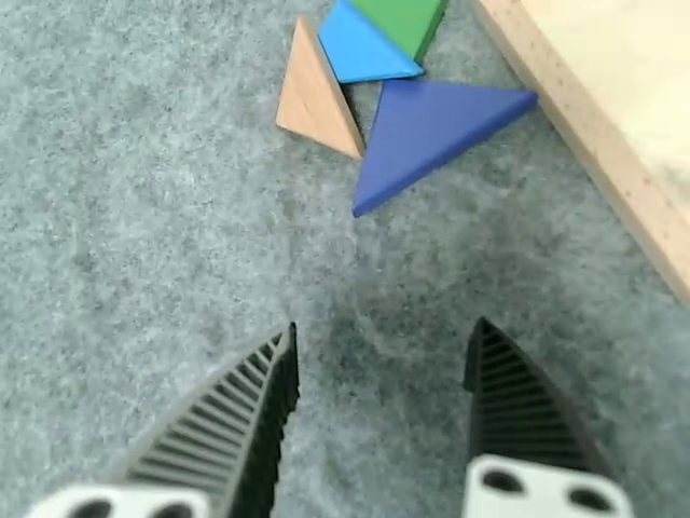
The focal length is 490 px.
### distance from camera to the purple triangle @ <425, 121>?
approx. 6 inches

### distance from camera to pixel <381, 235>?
approx. 5 inches

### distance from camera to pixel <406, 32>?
approx. 6 inches

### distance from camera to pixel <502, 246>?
approx. 5 inches

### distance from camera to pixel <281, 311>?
approx. 6 inches

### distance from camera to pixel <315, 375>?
approx. 5 inches

